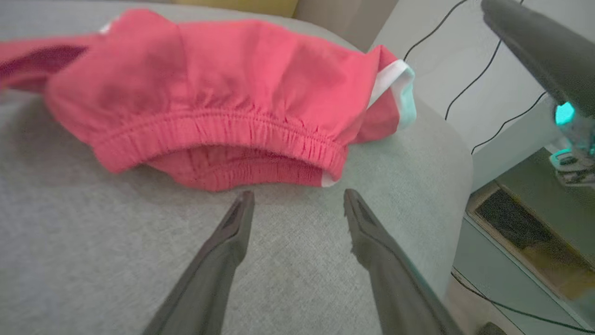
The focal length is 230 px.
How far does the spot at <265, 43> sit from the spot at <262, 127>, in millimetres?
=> 48 mm.
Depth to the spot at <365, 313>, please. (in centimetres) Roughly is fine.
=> 14 cm.
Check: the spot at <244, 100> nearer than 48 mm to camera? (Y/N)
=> N.
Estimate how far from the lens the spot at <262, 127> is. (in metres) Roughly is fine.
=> 0.12 m.
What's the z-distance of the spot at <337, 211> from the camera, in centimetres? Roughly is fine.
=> 18 cm.
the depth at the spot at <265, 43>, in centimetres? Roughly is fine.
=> 12 cm.
